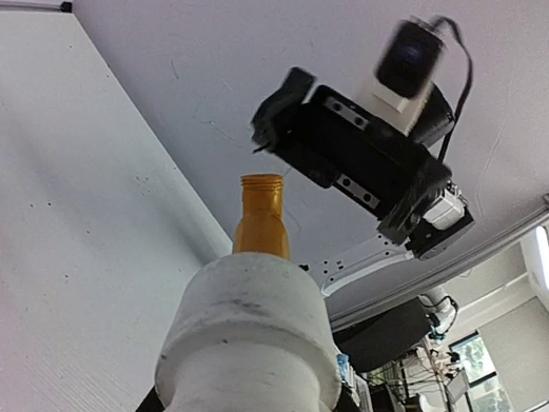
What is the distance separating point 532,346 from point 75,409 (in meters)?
5.638

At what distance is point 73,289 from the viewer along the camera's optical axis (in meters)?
0.382

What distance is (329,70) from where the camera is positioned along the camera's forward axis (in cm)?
68.8

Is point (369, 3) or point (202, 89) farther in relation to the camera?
point (202, 89)

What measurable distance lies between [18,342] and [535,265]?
17.824 feet

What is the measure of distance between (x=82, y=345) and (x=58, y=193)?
208mm

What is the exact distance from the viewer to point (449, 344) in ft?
16.207

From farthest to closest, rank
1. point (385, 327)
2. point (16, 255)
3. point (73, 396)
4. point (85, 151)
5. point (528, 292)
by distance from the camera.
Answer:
1. point (528, 292)
2. point (385, 327)
3. point (85, 151)
4. point (16, 255)
5. point (73, 396)

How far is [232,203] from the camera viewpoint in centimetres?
82.0

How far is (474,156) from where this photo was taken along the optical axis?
2.374 feet

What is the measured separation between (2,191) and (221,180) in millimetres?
506

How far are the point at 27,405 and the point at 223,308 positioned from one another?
13.15 inches

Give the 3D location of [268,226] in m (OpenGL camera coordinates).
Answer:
(-0.002, -0.007, -0.131)

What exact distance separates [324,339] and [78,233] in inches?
17.44

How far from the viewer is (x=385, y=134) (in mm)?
253

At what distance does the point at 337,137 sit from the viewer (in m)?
0.271

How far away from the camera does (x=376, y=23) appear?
63.7cm

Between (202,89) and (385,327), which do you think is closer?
(202,89)

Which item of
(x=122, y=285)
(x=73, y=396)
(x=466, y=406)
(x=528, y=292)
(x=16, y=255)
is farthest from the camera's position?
(x=528, y=292)

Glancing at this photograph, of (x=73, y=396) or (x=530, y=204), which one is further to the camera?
(x=530, y=204)

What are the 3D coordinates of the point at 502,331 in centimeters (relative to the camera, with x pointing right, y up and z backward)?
(343.9, -189.3, -445.4)

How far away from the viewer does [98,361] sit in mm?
362

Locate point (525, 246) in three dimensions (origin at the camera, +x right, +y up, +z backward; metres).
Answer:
(3.491, -0.579, -4.149)
